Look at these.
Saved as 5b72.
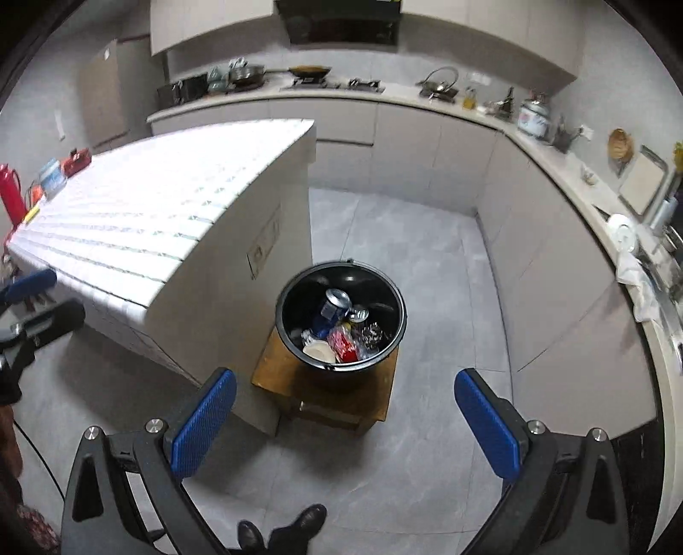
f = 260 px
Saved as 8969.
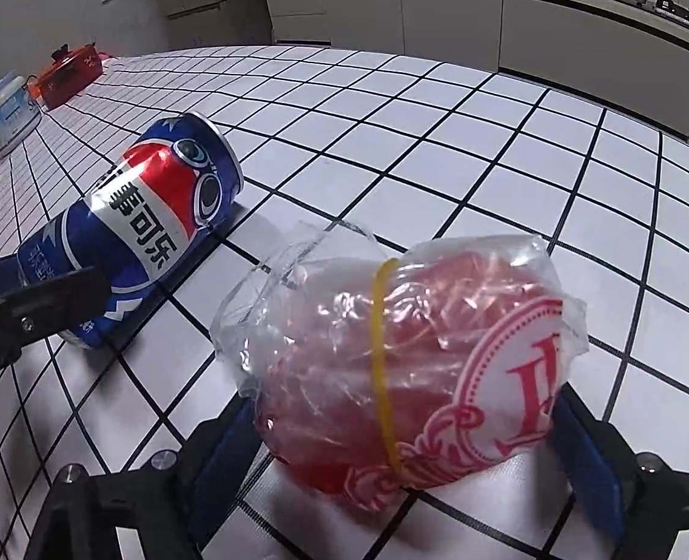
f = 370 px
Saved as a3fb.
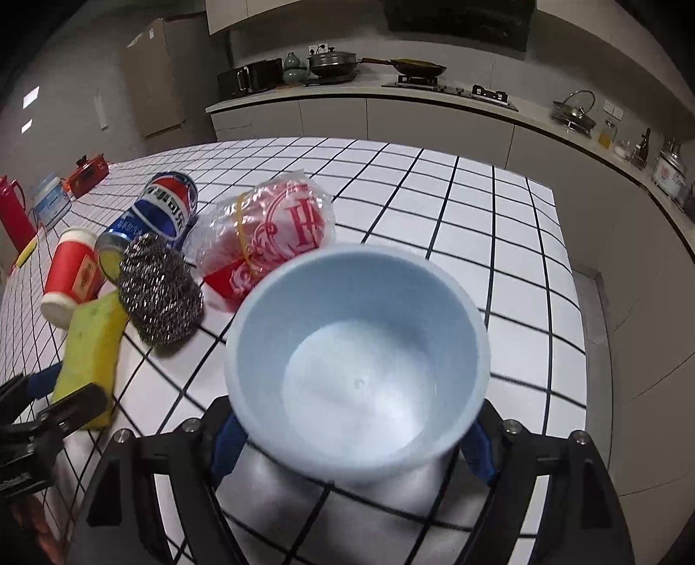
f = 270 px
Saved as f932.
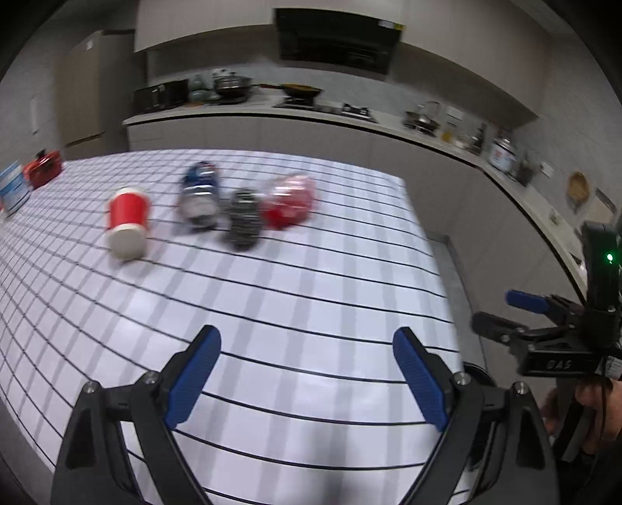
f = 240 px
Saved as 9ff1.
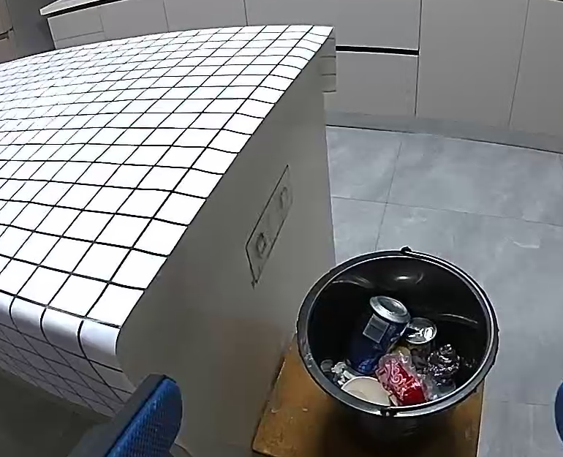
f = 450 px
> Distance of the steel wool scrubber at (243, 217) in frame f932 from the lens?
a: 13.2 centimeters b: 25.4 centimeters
b
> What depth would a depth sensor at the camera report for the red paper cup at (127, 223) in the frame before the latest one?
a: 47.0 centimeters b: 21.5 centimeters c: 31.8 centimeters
b
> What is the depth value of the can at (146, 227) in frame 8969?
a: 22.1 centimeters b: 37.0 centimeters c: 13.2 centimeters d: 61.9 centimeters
c
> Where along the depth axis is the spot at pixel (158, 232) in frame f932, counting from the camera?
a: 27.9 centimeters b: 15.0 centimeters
a
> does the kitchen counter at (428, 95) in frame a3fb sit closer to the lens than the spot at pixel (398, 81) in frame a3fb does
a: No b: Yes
b
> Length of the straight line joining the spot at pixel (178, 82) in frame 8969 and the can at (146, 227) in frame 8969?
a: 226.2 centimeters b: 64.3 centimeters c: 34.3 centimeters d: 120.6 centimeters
c
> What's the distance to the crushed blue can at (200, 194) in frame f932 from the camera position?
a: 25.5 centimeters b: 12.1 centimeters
a
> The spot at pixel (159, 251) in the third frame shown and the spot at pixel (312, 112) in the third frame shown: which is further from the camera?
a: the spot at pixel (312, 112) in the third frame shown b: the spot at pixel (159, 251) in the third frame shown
a
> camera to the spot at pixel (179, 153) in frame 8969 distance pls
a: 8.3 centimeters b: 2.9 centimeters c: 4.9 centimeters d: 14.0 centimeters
d
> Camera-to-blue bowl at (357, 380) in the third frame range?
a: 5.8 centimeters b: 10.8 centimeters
b
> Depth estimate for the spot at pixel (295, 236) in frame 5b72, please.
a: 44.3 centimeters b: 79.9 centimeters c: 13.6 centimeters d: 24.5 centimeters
b
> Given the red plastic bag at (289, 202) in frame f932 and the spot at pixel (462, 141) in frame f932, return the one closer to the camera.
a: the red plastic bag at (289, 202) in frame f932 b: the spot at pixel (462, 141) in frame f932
a
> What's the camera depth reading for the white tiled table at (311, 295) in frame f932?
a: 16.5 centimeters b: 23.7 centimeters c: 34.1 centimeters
b
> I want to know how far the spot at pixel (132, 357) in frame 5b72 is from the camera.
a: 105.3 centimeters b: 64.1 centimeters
a
